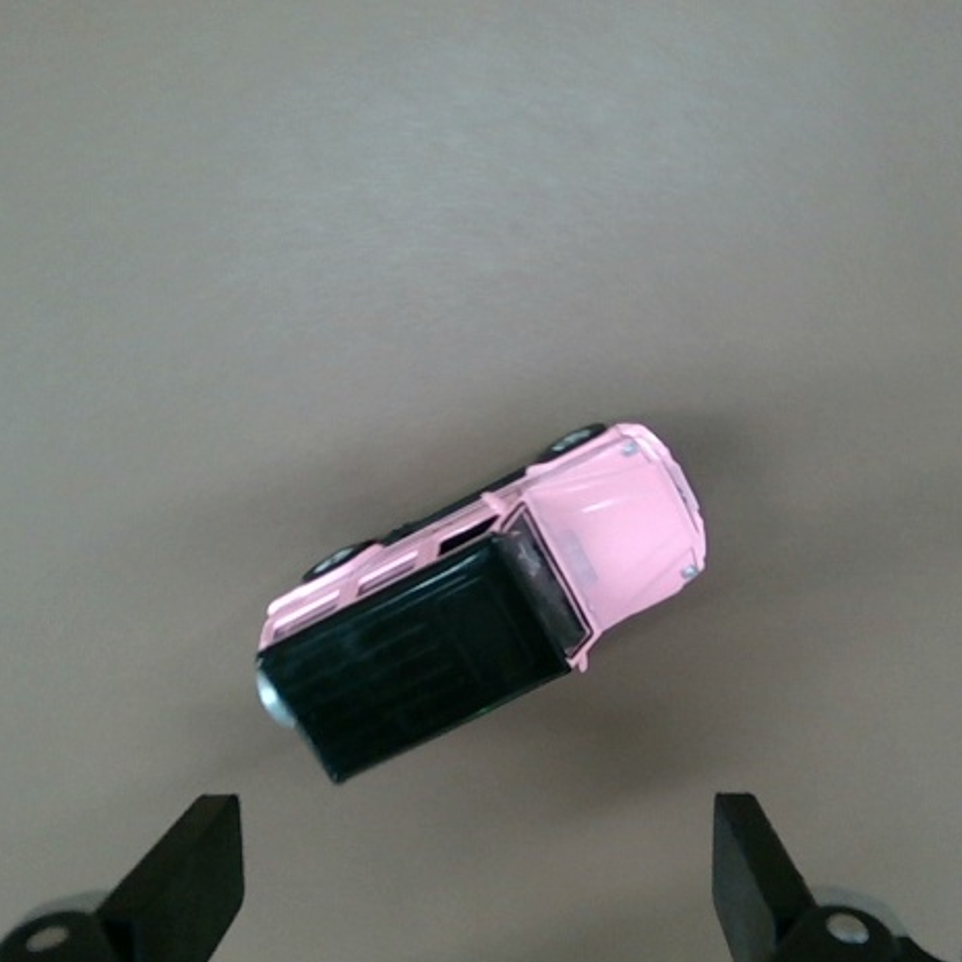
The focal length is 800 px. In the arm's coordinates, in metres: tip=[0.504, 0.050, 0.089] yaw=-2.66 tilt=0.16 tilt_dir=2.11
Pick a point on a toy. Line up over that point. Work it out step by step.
Toy: pixel (425, 625)
Going straight down, the gripper lands at: (487, 710)
Error right in the picture ≈ -0.014 m
Error up in the picture ≈ 0.023 m
Picture right, in the arm's axes = (cos(yaw), sin(yaw)) = (cos(-2.66), sin(-2.66)) = (-0.886, -0.463)
Picture up, in the arm's axes = (-sin(yaw), cos(yaw)) = (0.463, -0.886)
Move = error right × picture right + error up × picture up = -0.014 × (-0.886, -0.463) + 0.023 × (0.463, -0.886) = (0.023, -0.014) m
Target = tip + move = (0.504, 0.050) + (0.023, -0.014) = (0.527, 0.036) m
Length of the move = √(0.023² + (-0.014)²) = 0.027 m
Lined up to begin with (within 0.02 m)? 0.027 ≥ 0.02, so no
